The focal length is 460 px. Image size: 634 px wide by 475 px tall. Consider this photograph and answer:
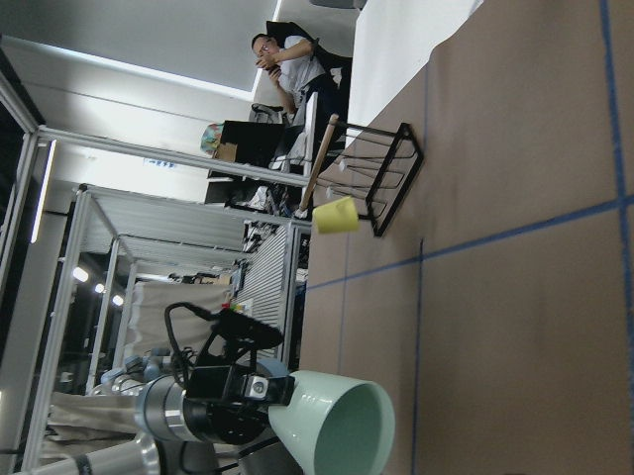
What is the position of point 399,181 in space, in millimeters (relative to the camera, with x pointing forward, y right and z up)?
(945, 168, 112)

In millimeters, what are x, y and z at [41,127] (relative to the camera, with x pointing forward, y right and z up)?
(1396, -846, 333)

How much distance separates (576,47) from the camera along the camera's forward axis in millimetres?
531

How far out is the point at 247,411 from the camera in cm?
48.0

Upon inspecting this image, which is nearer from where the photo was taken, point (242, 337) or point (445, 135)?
point (242, 337)

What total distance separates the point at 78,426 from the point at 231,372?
175.7 cm

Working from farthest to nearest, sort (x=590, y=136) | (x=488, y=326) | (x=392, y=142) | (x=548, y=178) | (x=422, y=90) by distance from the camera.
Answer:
(x=392, y=142)
(x=422, y=90)
(x=488, y=326)
(x=548, y=178)
(x=590, y=136)

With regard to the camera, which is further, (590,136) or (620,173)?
(590,136)

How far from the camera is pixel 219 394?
471 millimetres

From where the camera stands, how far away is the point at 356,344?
106.6 centimetres

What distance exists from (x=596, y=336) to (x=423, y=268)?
37.2cm

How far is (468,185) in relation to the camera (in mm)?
711

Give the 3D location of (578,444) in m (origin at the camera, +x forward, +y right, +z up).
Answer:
(0.453, 0.258, -0.208)

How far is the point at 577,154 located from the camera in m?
0.508

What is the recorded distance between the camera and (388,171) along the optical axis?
1020mm

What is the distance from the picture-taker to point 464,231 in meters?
0.702

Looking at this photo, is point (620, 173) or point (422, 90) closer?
point (620, 173)

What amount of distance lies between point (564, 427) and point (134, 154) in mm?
1411

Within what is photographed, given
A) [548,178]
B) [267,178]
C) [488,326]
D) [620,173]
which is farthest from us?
[267,178]

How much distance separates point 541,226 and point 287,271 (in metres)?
1.820

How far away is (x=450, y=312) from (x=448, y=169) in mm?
240

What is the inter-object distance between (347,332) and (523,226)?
642mm

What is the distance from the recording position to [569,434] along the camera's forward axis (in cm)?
46.5
